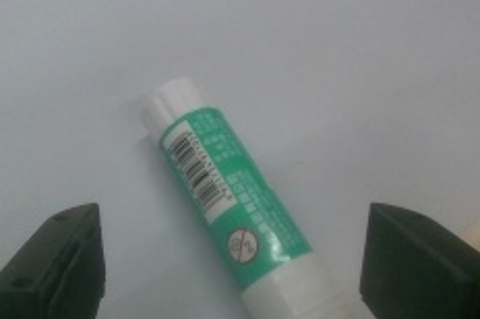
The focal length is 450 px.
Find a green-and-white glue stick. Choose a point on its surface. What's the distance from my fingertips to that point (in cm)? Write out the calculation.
Where the fingertips would meet: at (228, 237), depth ≈ 11.4 cm
Green-and-white glue stick: at (294, 303), depth ≈ 11.9 cm
Ahead = object depth − fingertip depth = 11.9 − 11.4 = 0.5 cm
Right of the fingertips ≈ 1.8 cm
Down from the fingertips ≈ 1.8 cm
Total distance = √(ahead² + right² + down²) = √(0.5² + 1.8² + 1.8²) = 2.6 cm
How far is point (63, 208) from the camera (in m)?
0.148
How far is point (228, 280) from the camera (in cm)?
14.3
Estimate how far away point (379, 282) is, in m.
0.095
